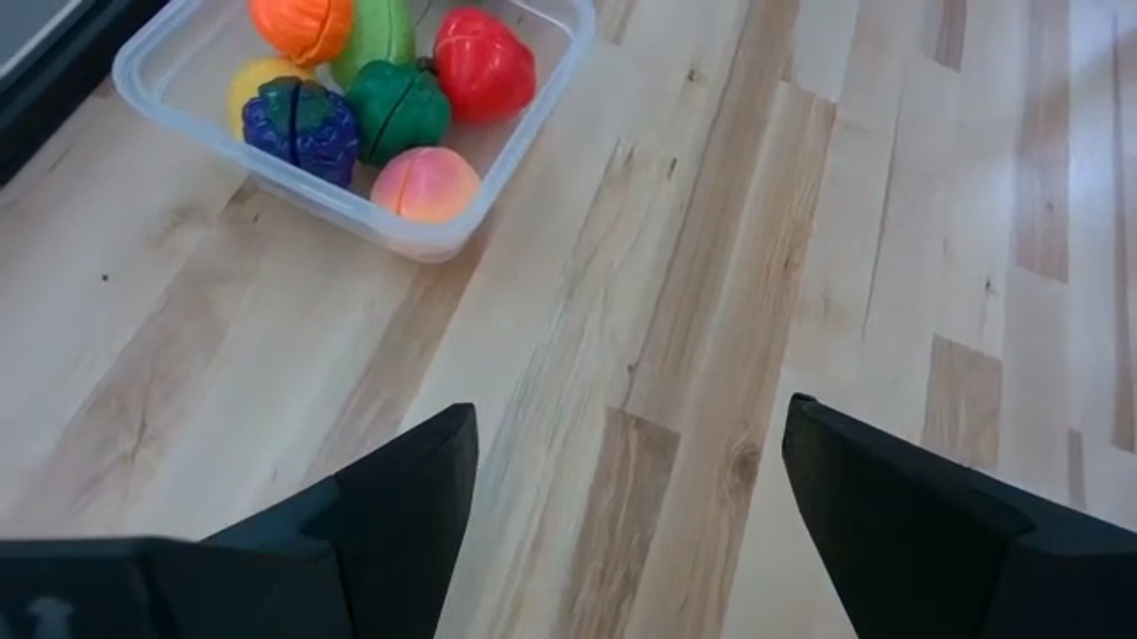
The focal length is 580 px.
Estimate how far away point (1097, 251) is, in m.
0.39
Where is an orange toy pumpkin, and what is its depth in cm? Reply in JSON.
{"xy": [302, 25], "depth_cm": 26.5}
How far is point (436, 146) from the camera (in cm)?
29.3
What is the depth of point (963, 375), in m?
0.34
